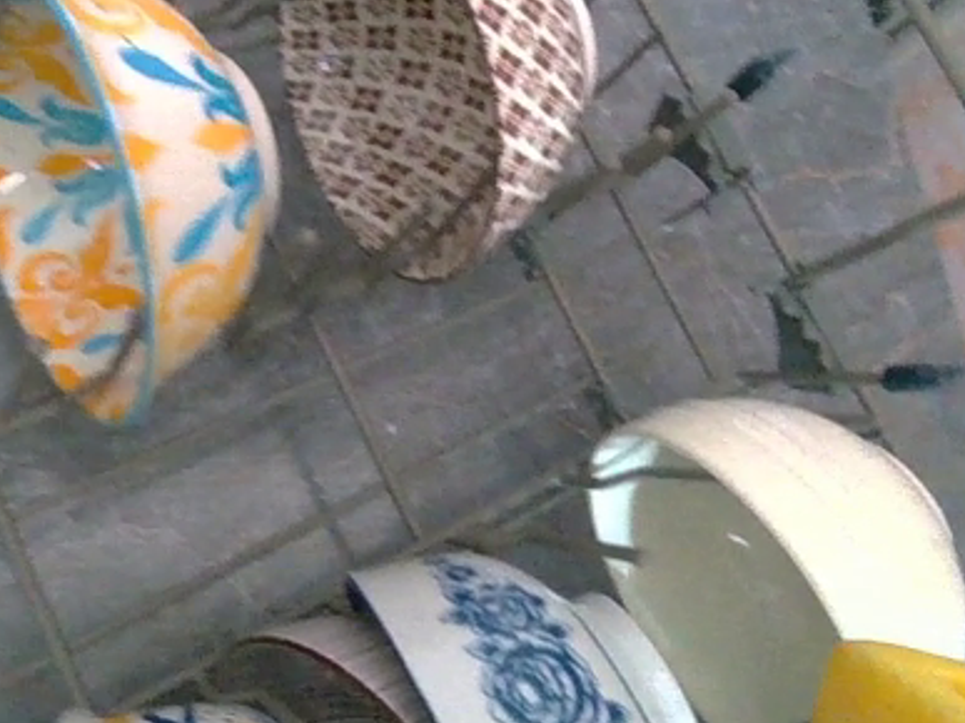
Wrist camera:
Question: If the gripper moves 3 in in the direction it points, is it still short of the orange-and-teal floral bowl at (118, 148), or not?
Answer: yes

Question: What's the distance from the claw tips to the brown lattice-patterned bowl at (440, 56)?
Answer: 262 mm

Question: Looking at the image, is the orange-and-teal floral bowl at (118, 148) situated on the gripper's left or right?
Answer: left

